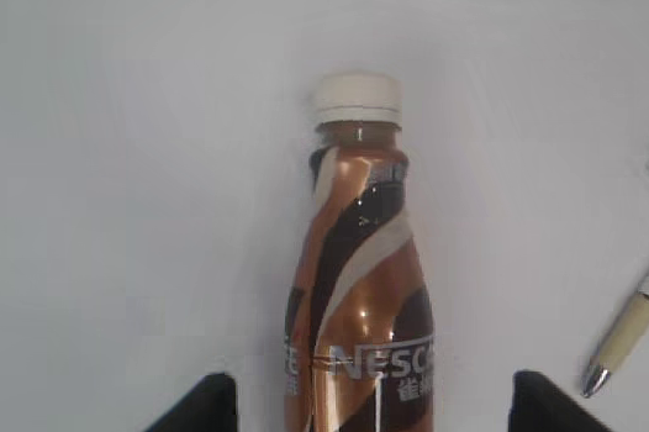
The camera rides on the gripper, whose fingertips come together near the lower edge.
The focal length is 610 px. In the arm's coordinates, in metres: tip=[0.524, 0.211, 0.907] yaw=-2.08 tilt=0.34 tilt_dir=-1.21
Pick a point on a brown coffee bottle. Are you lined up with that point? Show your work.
Brown coffee bottle: pixel (363, 351)
Going straight down, the gripper lands at: (311, 318)
Error right in the image ~ 0.017 m
Error up in the image ~ -0.010 m
Image right, in the arm's axes = (cos(yaw), sin(yaw)) = (cos(-2.08), sin(-2.08)) = (-0.487, -0.873)
Image up, in the arm's axes = (-sin(yaw), cos(yaw)) = (0.873, -0.487)
Move = error right * image right + error up * image up = 0.017 * (-0.487, -0.873) + (-0.010) * (0.873, -0.487) = (-0.017, -0.010) m
Goal = tip + move = (0.524, 0.211) + (-0.017, -0.010) = (0.507, 0.201) m
Distance to move = sqrt((-0.017)**2 + (-0.010)**2) = 0.01972 m
Lined up (within 0.02 m)? 0.01972 < 0.02, so yes
